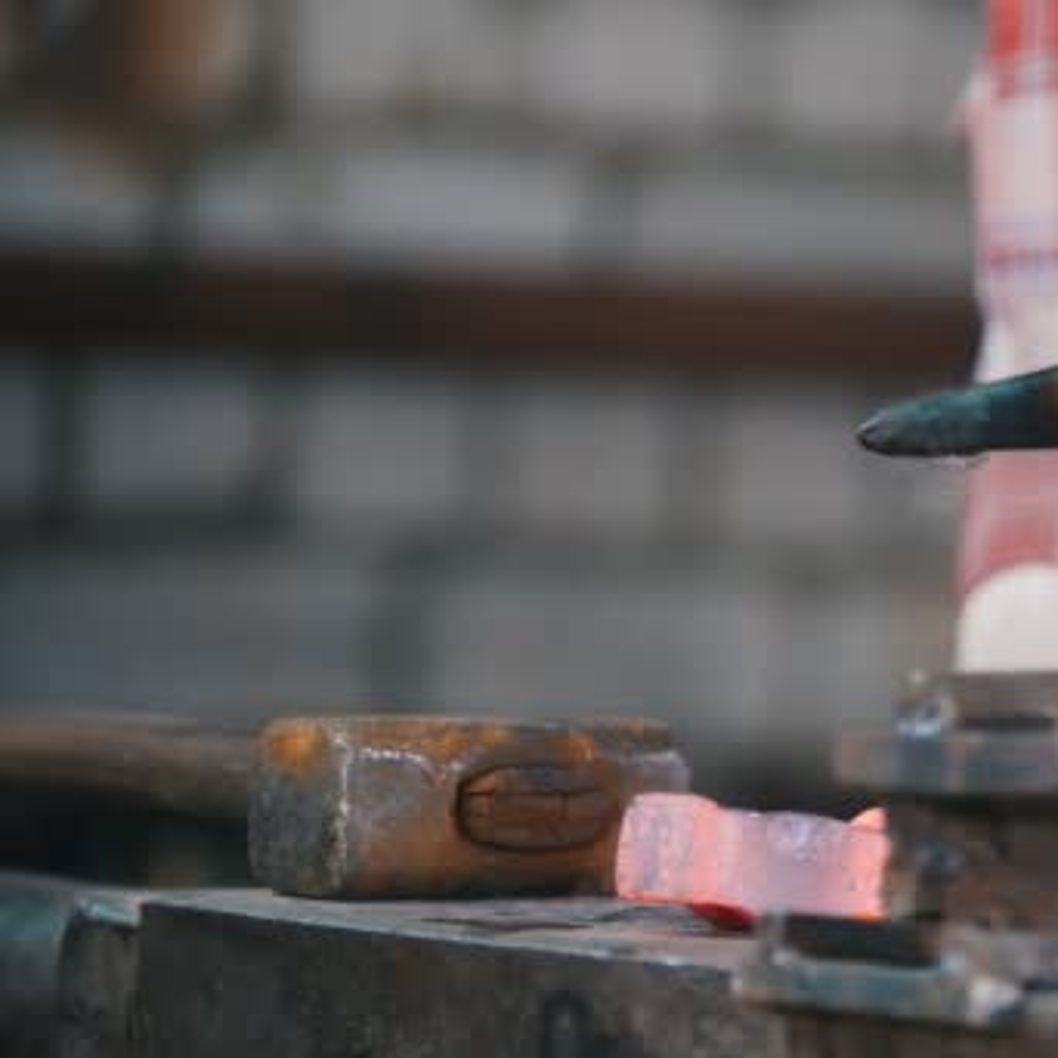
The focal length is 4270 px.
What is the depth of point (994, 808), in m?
0.987
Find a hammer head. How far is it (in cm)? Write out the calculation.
Position in the image: (447, 802)
Endpoints: (249, 818), (685, 787)
Apparent size = sqrt((685 - 249)**2 + (818 - 787)**2) = 437 px
Physical size ~ 12.5 cm
Distance from the camera = focal length * physical size / apparent size = 4270 * 12.5 / 437 = 122.1 cm
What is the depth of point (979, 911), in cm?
99.3
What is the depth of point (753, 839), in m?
1.130
